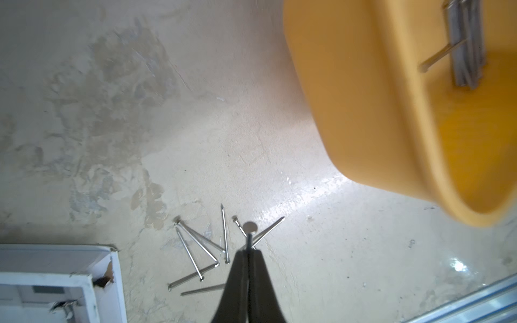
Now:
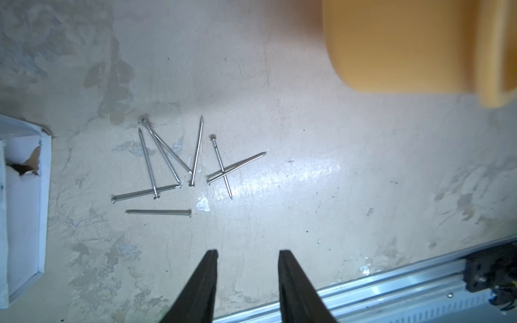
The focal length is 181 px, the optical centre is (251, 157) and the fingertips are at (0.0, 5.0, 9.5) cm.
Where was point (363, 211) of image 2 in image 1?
[403, 245]
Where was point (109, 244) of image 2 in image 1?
out of view
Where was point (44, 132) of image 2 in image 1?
[112, 250]
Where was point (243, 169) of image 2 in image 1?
[268, 236]
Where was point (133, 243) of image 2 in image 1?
[192, 319]
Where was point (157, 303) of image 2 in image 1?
out of view
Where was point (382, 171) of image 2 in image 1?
[410, 202]
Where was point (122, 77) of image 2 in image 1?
[155, 194]
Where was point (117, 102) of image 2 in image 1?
[156, 213]
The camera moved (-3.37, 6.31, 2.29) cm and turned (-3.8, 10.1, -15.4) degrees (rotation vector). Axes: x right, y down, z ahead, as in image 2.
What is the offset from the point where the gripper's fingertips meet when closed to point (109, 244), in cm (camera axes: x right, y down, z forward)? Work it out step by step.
Same point in image 1: out of view, so can't triangulate
Depth ≈ 21.8 cm
Right of the camera ≈ -17.1 cm
Down from the camera ≈ 9.9 cm
Offset = (right, down, depth) − fingertips = (-17.1, 9.9, 21.8) − (0.0, 5.0, 9.5) = (-17.1, 4.9, 12.3) cm
Between the fingers? no
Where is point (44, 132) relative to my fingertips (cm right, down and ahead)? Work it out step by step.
Same point in image 1: (112, 250)
Lens distortion: small, but non-square pixels can throw off triangulation
Depth ≈ 17.3 cm
Right of the camera ≈ -19.9 cm
Down from the camera ≈ -2.2 cm
Offset = (right, down, depth) − fingertips = (-19.9, -2.2, 17.3) − (0.0, 5.0, 9.5) = (-19.9, -7.2, 7.8) cm
Between the fingers? no
